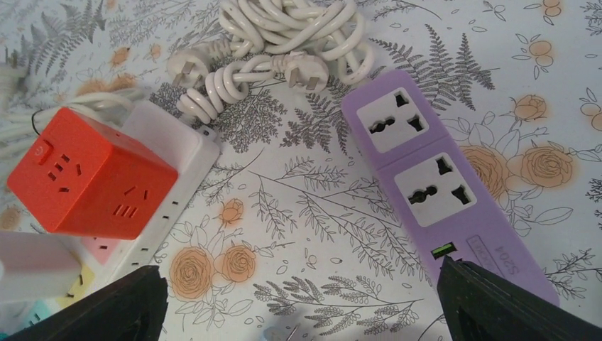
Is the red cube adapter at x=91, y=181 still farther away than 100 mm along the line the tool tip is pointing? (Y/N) N
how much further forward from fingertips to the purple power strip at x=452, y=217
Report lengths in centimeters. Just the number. 7.0
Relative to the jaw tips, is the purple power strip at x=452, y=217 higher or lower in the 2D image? higher
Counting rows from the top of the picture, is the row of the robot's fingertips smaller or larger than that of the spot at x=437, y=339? smaller
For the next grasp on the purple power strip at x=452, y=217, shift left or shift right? right
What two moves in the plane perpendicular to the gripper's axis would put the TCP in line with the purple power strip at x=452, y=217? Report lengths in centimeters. right: 7.8; down: 2.1
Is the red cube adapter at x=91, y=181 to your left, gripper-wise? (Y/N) Y
